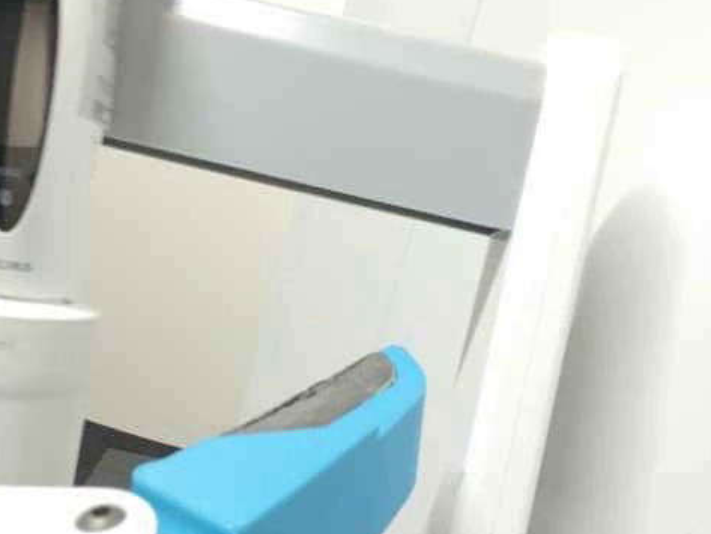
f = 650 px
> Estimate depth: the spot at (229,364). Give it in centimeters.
104.2
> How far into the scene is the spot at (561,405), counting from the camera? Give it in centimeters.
23.9
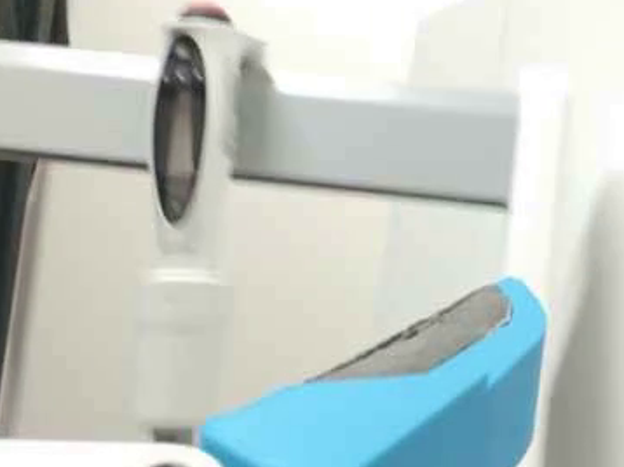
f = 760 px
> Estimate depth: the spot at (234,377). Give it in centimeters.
119.2
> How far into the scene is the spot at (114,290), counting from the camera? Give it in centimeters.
120.1
